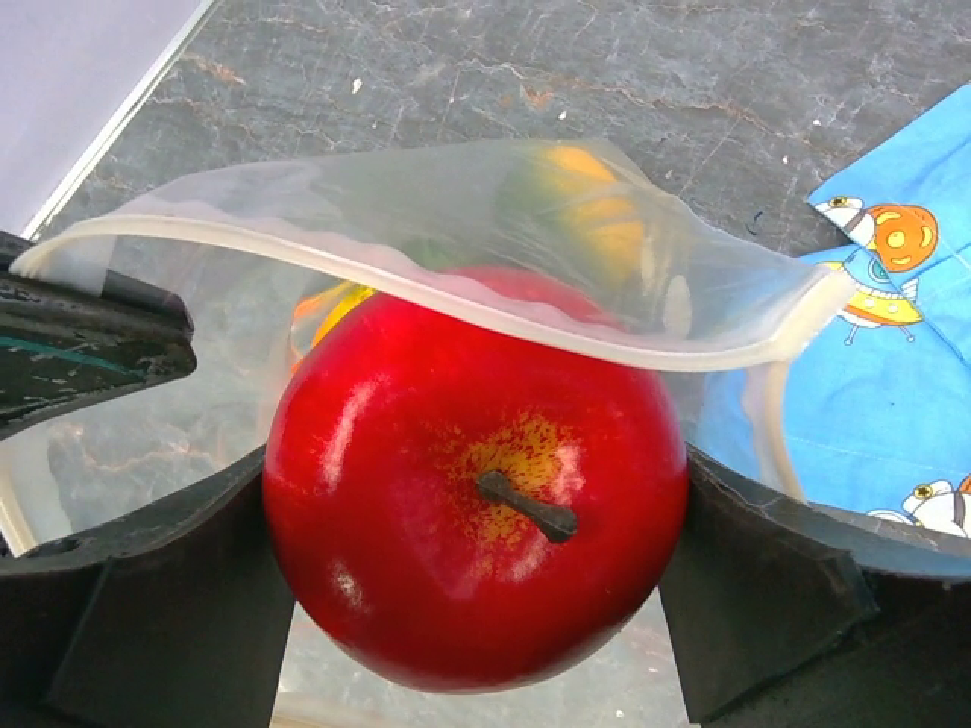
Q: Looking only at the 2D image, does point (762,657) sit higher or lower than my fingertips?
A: Lower
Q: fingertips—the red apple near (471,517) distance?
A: 0.06 meters
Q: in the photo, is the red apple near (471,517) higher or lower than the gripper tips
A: Lower
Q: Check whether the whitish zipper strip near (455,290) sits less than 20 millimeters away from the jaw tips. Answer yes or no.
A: No
